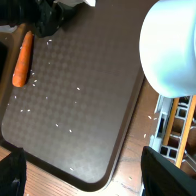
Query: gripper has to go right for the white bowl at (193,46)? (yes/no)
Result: yes
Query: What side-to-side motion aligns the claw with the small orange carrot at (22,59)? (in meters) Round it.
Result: 0.15m left
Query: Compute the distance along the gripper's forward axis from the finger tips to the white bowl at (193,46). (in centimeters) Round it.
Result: 9cm
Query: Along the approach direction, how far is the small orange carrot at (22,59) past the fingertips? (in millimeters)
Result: 328mm
